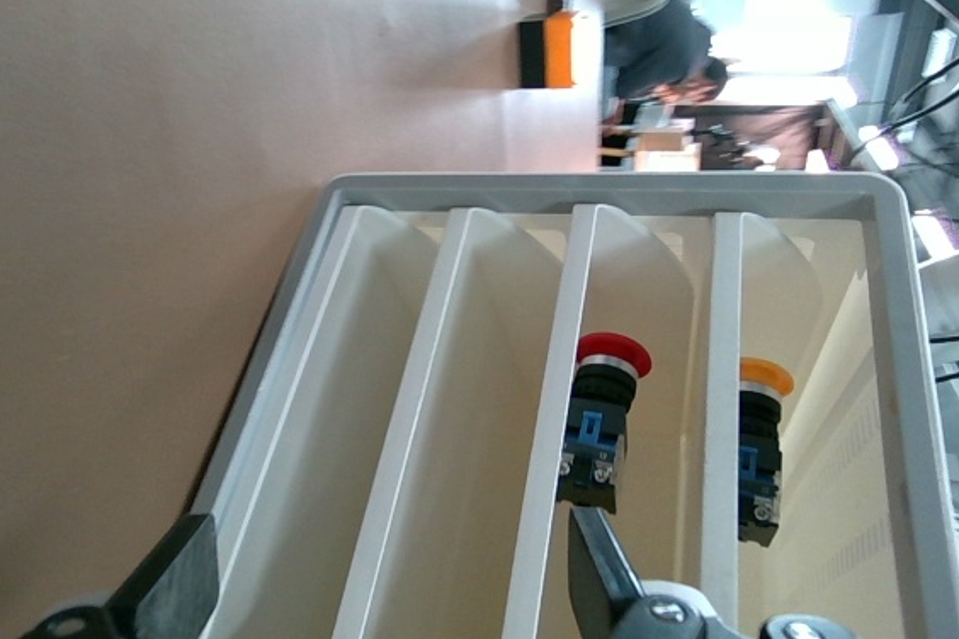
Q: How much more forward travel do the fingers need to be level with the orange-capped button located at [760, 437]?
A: 12.6 centimeters
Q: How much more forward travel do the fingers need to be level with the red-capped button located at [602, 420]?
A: 12.5 centimeters
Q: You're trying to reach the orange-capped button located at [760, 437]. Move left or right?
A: Right
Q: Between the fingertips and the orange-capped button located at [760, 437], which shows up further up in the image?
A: The orange-capped button located at [760, 437]
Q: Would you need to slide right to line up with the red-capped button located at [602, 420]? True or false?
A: True
